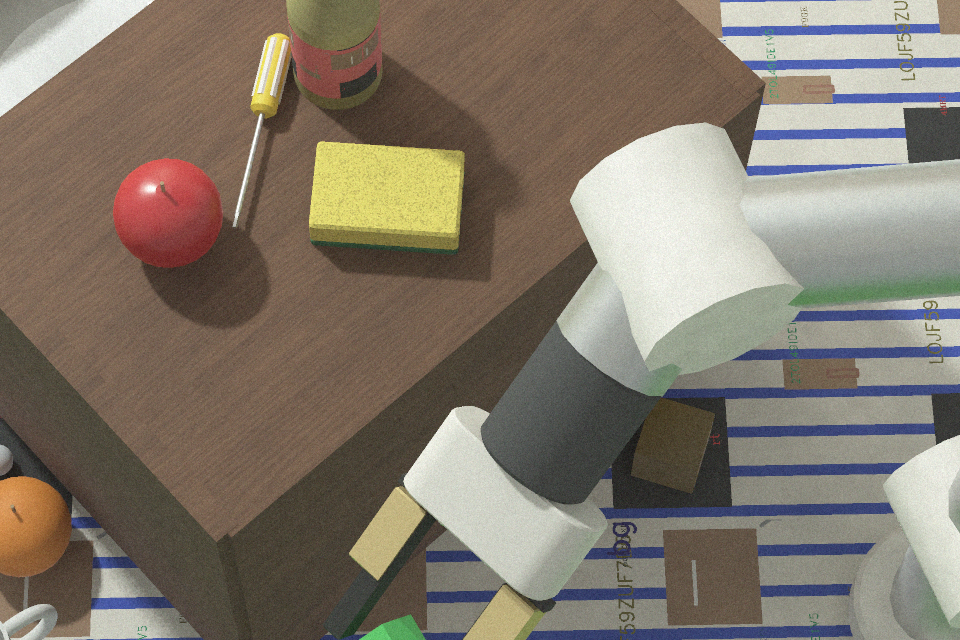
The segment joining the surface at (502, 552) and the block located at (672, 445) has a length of 0.49 meters.
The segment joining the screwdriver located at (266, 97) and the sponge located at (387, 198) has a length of 0.11 meters.
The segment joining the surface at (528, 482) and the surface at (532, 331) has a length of 0.32 meters.
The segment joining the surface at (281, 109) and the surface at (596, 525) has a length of 0.41 meters.
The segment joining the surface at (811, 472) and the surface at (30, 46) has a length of 0.67 meters.
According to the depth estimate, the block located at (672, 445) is 1.92 meters from the camera.
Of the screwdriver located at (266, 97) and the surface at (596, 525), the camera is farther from the screwdriver located at (266, 97).
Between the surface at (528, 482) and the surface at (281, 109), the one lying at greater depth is the surface at (281, 109).
